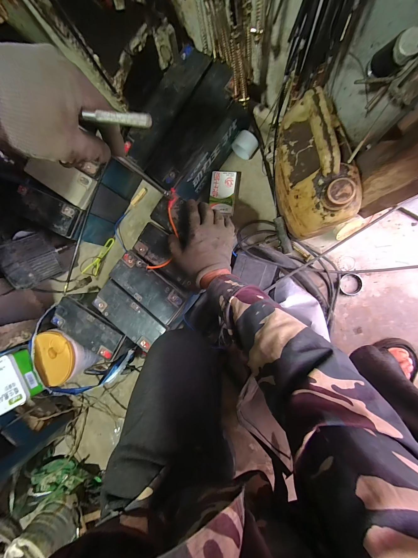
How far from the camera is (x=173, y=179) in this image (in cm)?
49.6

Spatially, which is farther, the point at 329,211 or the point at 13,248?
the point at 13,248

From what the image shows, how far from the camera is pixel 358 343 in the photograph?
577 mm

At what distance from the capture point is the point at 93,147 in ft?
0.772

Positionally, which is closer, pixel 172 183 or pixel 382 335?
pixel 172 183

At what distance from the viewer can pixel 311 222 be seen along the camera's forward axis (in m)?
0.401

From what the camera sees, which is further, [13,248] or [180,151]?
[13,248]

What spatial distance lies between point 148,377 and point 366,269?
566mm

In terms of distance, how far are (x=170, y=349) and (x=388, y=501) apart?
33.7 centimetres

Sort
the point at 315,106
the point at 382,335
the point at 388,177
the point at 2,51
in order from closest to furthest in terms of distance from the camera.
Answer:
1. the point at 2,51
2. the point at 315,106
3. the point at 388,177
4. the point at 382,335

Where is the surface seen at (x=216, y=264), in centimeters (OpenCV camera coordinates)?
(1.4, -2.8, 43.5)

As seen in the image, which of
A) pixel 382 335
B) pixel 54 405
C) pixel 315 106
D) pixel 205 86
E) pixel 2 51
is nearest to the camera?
pixel 2 51

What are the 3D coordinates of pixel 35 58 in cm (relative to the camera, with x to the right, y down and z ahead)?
(-12.7, -16.2, 16.9)

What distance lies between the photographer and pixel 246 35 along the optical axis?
1.168 feet

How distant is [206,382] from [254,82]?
2.196 feet

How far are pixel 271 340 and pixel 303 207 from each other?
0.798ft

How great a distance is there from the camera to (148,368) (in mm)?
433

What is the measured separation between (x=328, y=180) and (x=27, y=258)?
69.7 cm

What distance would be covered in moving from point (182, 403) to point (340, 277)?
46.6 centimetres

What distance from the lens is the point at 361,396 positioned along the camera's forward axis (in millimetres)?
232

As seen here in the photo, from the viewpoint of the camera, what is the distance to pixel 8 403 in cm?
49.5

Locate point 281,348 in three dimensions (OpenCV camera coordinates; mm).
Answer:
(88, 86, 281)

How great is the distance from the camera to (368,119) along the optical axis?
413 mm
